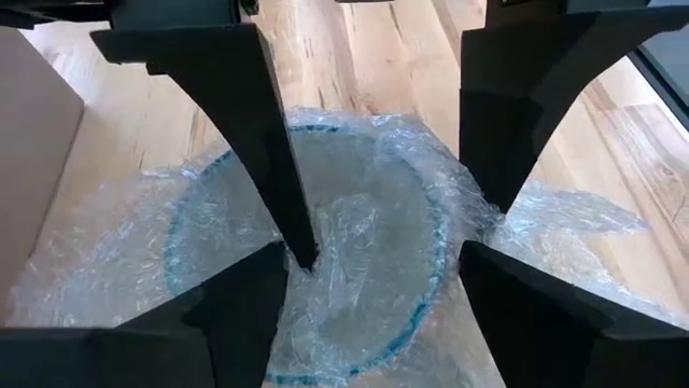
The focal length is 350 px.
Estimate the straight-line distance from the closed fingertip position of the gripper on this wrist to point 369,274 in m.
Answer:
0.009

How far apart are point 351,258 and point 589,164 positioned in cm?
21.5

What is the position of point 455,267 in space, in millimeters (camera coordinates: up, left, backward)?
(-23, -37, -118)

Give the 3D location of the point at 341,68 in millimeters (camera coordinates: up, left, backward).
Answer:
(112, 5, -301)

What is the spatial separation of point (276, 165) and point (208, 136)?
0.635 ft

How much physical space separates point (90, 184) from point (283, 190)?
220mm

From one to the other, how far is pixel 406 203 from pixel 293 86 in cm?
20.1

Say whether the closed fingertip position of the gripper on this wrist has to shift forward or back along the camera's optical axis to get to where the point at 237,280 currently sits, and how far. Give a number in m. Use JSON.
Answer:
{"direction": "back", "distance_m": 0.034}

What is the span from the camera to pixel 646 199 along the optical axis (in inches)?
8.97

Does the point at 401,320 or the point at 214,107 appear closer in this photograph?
the point at 214,107

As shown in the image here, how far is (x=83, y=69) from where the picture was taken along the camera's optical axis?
312 mm

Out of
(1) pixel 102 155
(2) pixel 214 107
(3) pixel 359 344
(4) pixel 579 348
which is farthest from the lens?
(1) pixel 102 155

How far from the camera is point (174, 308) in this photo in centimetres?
6.4

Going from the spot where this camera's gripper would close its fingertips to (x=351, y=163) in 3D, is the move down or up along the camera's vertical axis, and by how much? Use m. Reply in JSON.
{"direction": "up", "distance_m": 0.033}

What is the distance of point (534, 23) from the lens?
95 millimetres

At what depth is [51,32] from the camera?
1.113ft

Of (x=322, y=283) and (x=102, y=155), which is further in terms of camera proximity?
(x=102, y=155)

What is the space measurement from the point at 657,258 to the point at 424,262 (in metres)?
0.186

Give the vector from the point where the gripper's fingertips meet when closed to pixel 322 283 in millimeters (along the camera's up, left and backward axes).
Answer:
(-8, 18, -3)

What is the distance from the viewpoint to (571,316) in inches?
2.46

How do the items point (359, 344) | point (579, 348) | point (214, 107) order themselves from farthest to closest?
point (359, 344), point (214, 107), point (579, 348)

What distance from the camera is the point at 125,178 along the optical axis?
25.0 cm

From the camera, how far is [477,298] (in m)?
0.096

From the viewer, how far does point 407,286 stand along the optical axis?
11.4 cm

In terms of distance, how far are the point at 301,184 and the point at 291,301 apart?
0.119ft

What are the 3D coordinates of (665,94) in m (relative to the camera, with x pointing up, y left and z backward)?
(0.082, -0.249, -0.270)

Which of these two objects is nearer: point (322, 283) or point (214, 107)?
point (214, 107)
